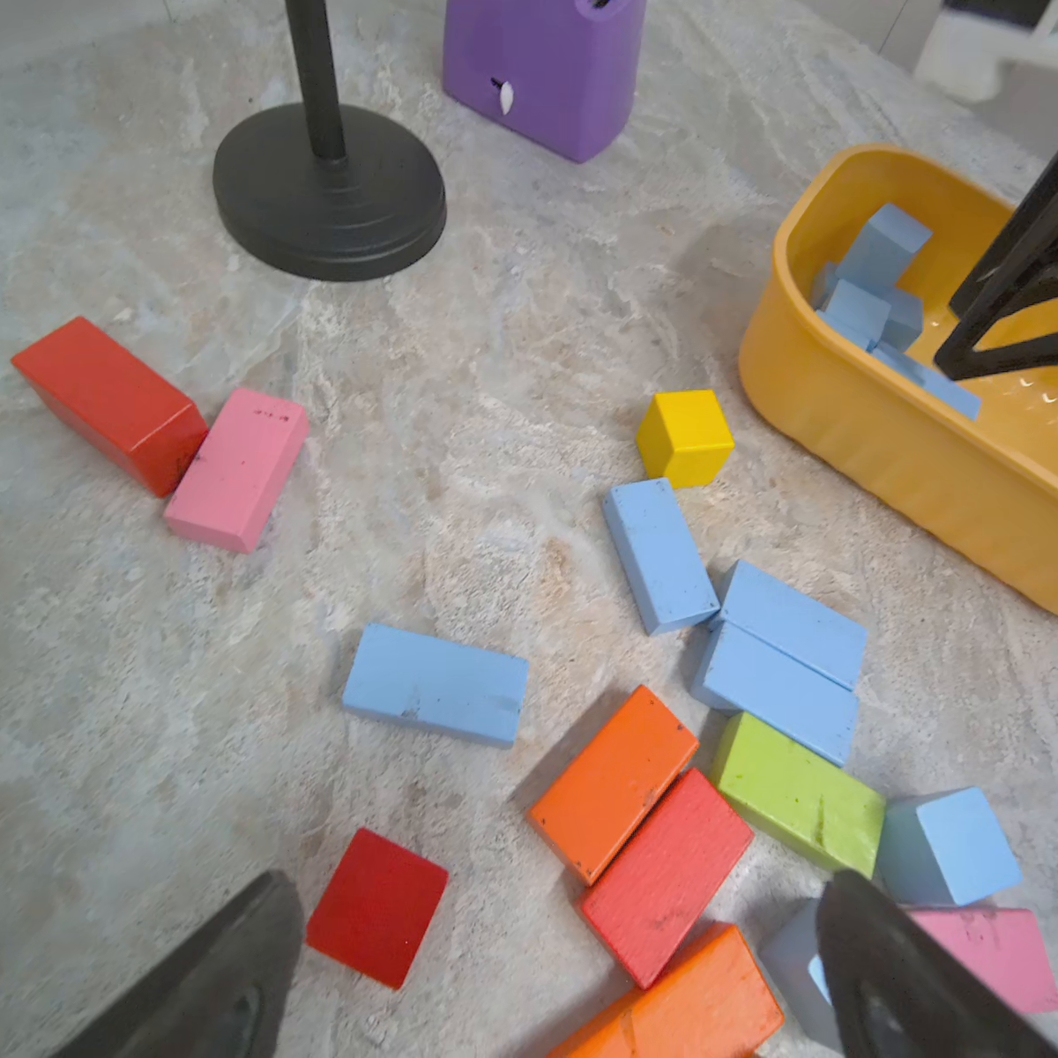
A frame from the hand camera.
Prompt: Which would a vertical shutter slit moving right-to-left across the frame expose last, the blue brick at (949, 861) or the yellow cube at (684, 438)?
Response: the yellow cube

Prompt: Which direction, right or left from the camera's perspective, does the blue brick at (949, 861) travel if someone pushes it directly toward the yellow cube at (684, 438)?
Response: left

